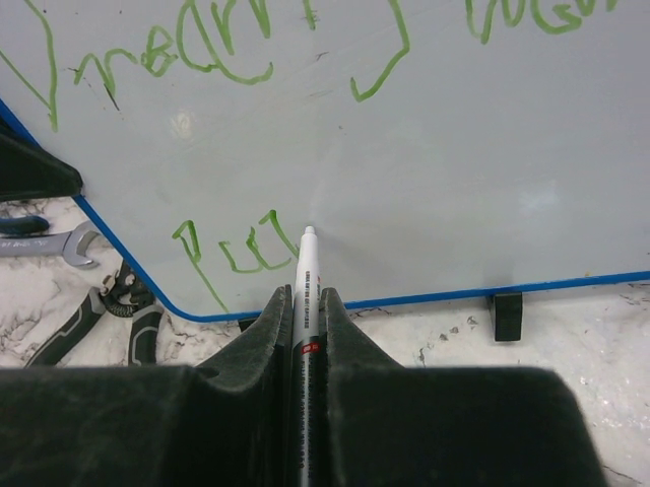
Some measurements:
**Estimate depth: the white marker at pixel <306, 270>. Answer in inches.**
From the lens, the white marker at pixel <306, 270> is about 6.2in away.

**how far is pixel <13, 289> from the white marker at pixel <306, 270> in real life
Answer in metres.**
The distance separating the white marker at pixel <306, 270> and pixel <13, 289> is roughly 0.333m.

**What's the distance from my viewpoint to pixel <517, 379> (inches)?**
From the lens, pixel <517, 379> is about 1.3in away.

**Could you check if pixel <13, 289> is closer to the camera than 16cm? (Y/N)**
N

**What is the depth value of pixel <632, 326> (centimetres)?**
The depth of pixel <632, 326> is 20.1cm.

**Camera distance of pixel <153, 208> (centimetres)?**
In camera coordinates, pixel <153, 208> has a depth of 19.6cm.

